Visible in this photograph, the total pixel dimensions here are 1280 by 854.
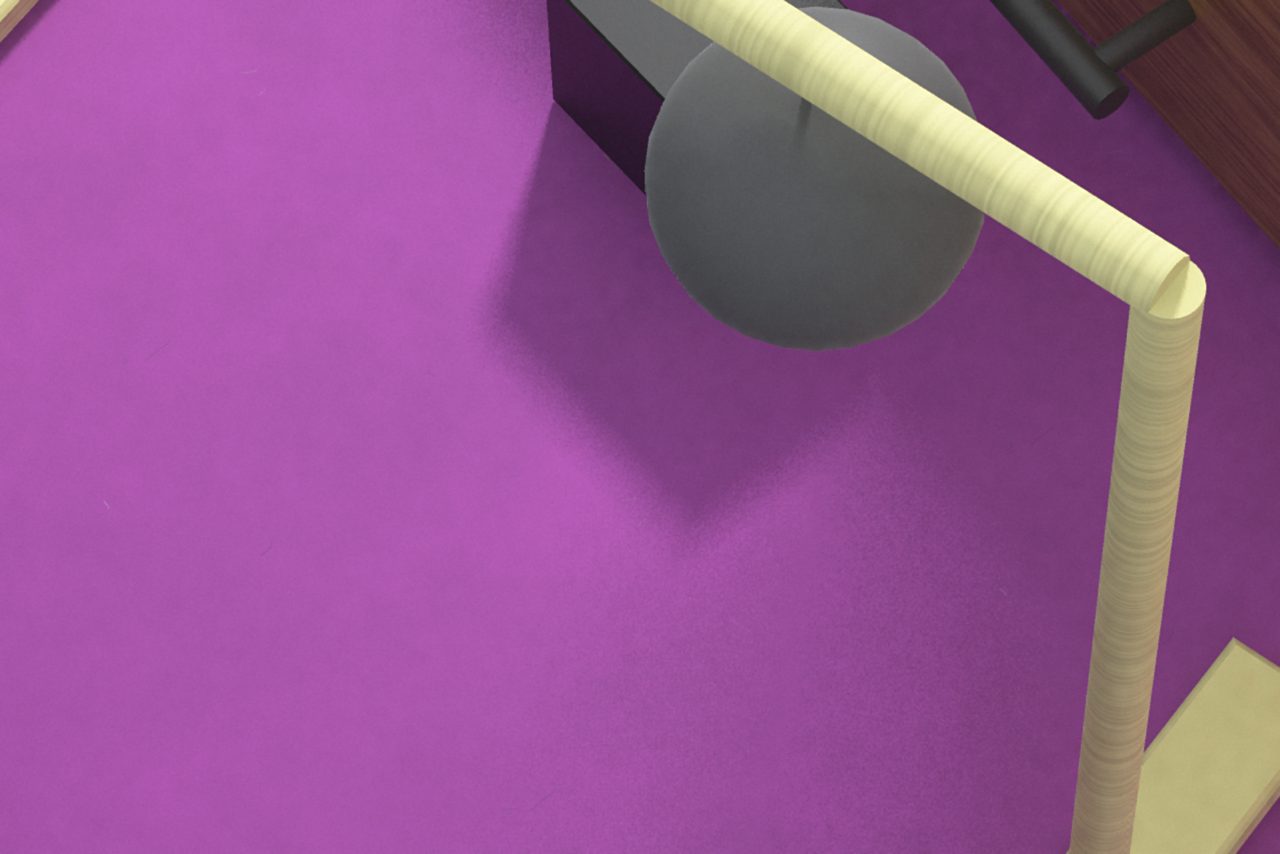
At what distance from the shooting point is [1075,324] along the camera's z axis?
4.771 feet

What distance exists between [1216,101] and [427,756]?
0.801 ft

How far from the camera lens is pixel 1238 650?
1.401 m

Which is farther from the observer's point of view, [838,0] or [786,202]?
[838,0]

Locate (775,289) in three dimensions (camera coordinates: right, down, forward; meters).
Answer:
(0.026, -0.026, 1.137)

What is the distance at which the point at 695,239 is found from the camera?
1.141m

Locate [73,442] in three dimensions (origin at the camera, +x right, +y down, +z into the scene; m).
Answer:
(-0.137, 0.004, 1.445)

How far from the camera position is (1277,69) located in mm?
1383

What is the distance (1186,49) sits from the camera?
56.04 inches

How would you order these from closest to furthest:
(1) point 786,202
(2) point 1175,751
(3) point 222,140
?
1. (1) point 786,202
2. (2) point 1175,751
3. (3) point 222,140

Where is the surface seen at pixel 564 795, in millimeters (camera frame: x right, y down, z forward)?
(-18, 86, 1400)

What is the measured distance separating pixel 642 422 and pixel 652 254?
46 millimetres

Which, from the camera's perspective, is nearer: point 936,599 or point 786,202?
point 786,202

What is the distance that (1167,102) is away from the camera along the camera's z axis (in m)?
1.453

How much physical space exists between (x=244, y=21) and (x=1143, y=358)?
44.2 cm

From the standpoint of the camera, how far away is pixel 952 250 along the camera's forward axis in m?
1.145

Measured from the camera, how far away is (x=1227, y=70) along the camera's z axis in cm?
140.9

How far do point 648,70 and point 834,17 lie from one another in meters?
0.276

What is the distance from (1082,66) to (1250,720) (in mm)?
157

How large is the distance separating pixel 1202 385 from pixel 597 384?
14.6 cm

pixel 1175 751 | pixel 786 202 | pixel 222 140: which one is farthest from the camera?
pixel 222 140

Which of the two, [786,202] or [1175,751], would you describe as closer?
[786,202]

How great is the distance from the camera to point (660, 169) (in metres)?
1.147
